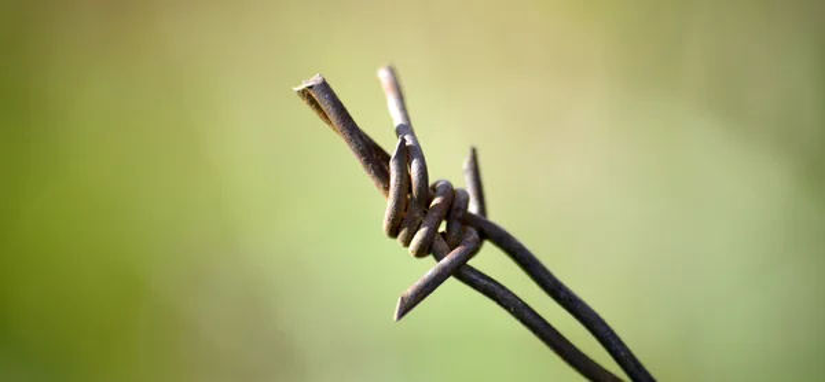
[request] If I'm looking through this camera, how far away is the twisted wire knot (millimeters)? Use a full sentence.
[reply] The camera is separated from the twisted wire knot by 120 millimeters.
